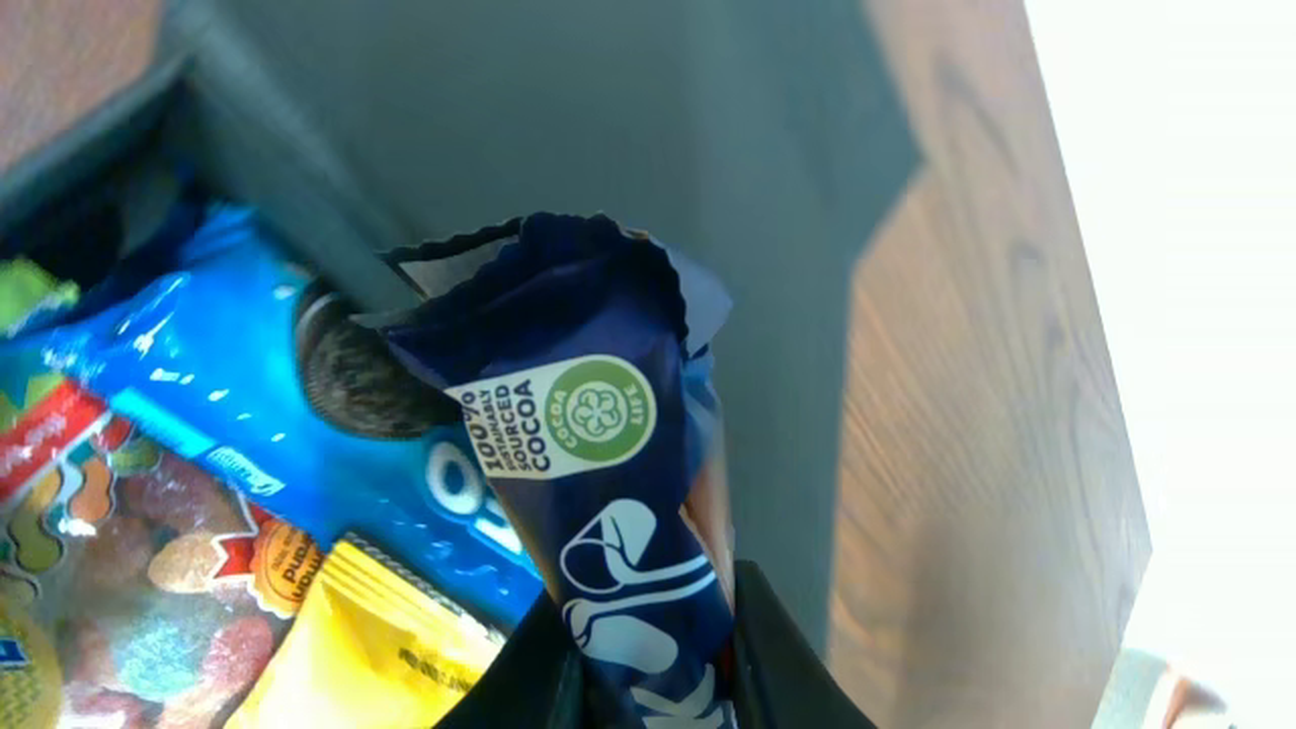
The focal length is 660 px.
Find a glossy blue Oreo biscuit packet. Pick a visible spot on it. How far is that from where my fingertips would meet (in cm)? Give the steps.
Where the fingertips would meet: at (647, 598), depth ≈ 9.5 cm
Glossy blue Oreo biscuit packet: at (217, 347), depth ≈ 11.5 cm
Forward = object depth − fingertip depth = 11.5 − 9.5 = 2.0 cm
Right of the fingertips ≈ -7.6 cm
Down from the fingertips ≈ -3.7 cm
Straight-line distance = √(forward² + right² + down²) = √(2.0² + (-7.6)² + (-3.7)²) = 8.7 cm
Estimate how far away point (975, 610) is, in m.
0.45
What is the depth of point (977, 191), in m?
0.37
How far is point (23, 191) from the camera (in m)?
0.12
